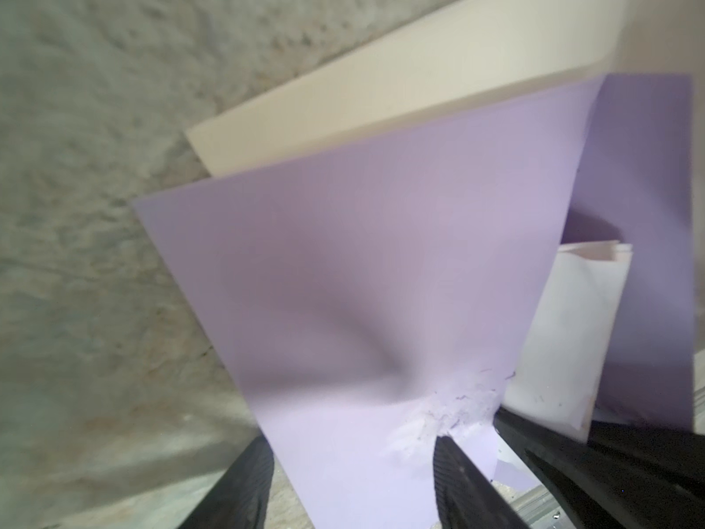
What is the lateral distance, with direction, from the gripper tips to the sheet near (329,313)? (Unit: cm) Left: 0.6 cm
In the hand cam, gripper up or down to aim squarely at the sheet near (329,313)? Up
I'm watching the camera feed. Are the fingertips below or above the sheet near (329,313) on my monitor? Below
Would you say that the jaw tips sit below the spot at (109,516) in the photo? No
